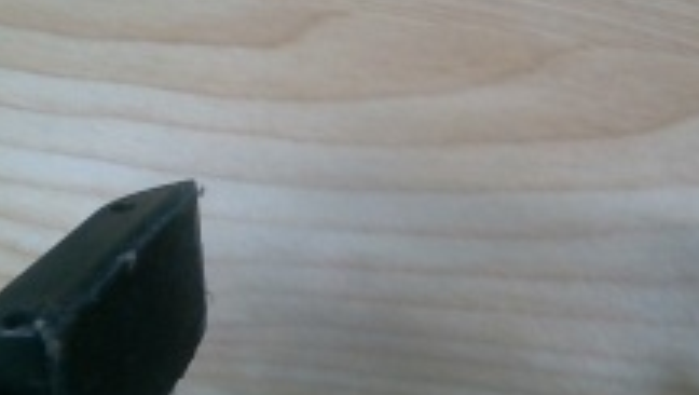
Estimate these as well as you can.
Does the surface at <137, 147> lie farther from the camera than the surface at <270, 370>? yes
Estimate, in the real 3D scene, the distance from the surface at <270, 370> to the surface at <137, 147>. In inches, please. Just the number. 2.2
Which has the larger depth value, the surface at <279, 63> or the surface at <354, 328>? surface at <279, 63>
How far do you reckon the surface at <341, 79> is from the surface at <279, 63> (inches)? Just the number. 0.6
